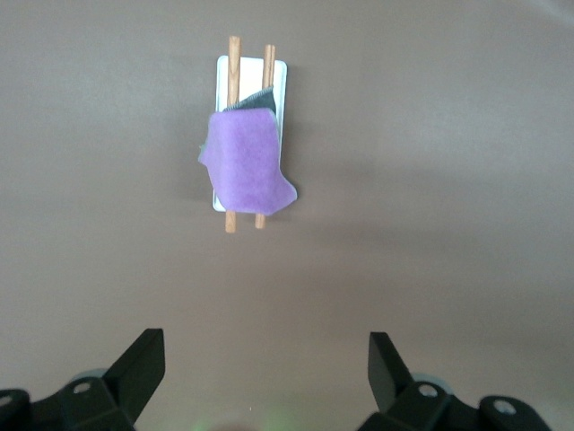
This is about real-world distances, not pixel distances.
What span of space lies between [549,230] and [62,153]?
33.59 inches

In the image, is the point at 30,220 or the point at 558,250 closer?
the point at 30,220

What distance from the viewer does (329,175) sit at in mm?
587

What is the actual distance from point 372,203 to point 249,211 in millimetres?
238

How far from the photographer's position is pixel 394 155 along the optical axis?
1.918ft

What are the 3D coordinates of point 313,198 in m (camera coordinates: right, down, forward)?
(0.040, -0.035, 0.594)

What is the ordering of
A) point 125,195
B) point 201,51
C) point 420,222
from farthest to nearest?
point 420,222, point 125,195, point 201,51

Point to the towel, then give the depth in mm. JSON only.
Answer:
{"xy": [247, 171], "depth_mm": 454}

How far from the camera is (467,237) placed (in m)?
0.627

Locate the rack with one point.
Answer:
(276, 77)

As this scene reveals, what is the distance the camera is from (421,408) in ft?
0.317

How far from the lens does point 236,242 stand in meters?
0.605

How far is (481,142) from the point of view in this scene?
0.588 m

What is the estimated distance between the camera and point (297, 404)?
69.1 centimetres

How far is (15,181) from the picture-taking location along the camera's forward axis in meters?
0.557

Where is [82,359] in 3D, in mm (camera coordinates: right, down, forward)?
(-385, 260, 639)

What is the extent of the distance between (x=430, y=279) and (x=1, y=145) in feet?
2.483

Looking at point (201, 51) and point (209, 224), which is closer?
point (201, 51)

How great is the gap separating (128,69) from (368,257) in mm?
498
